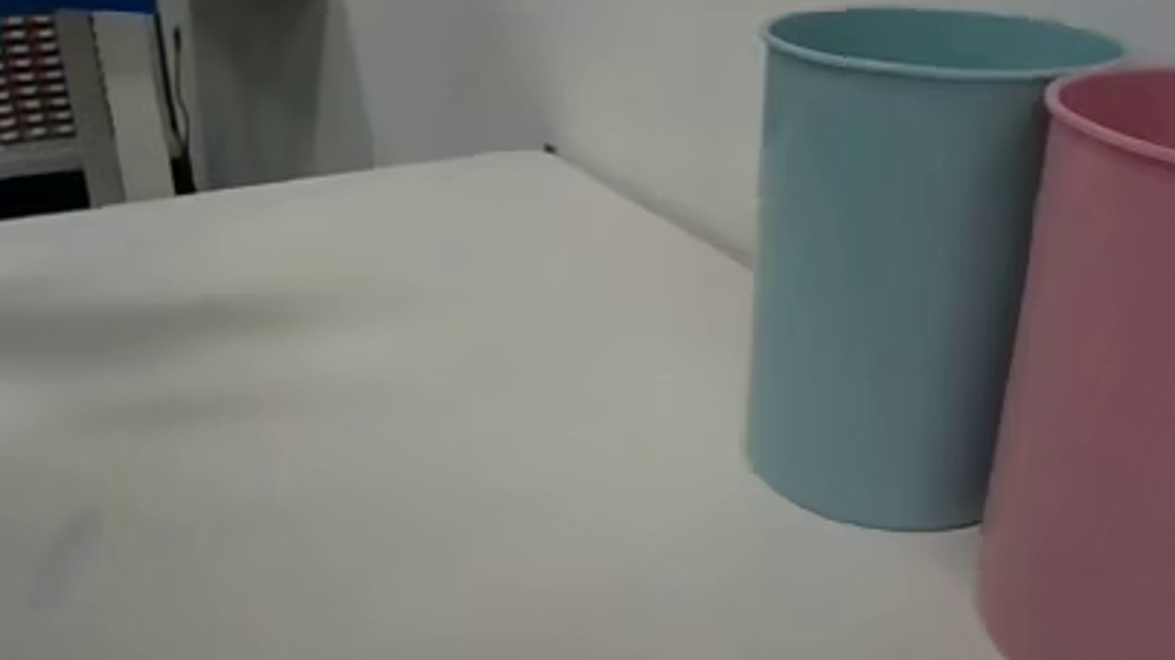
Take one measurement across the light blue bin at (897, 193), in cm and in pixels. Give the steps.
Actual span: about 26.4 cm
Edges: (923, 526), (945, 12)
Apparent span = sqrt((945 - 923)^2 + (526 - 12)^2) = 514 px
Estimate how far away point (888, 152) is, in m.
0.470
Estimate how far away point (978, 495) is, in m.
0.549
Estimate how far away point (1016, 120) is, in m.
0.455
